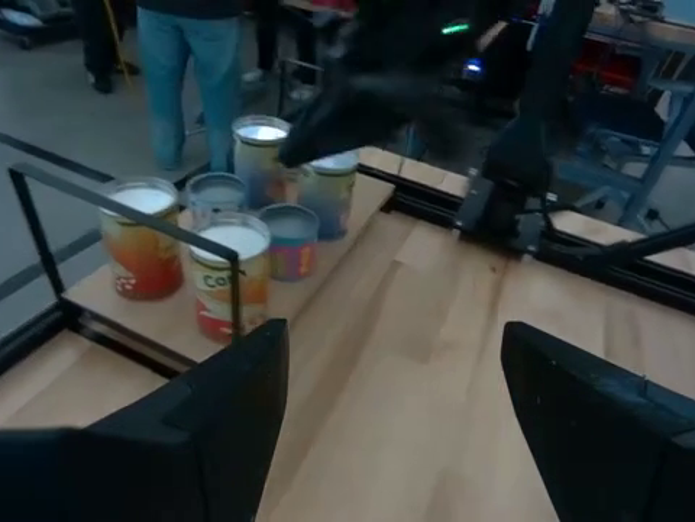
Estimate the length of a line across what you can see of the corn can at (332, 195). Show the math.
True span ≈ 6.1 cm
Endpoints: (298, 190), (351, 198)
Span in pixels = sqrt((351 - 298)^2 + (198 - 190)^2) = 54 px
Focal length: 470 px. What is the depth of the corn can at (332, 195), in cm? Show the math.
Distance = focal length * true span / span in pixels = 470 * 6.1 / 54 = 53.1 cm
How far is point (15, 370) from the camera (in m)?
0.424
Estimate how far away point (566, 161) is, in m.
2.355
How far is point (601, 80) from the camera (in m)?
2.776
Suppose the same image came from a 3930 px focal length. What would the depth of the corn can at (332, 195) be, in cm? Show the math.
Distance = focal length * true span / span in pixels = 3930 * 6.1 / 54 = 443.9 cm
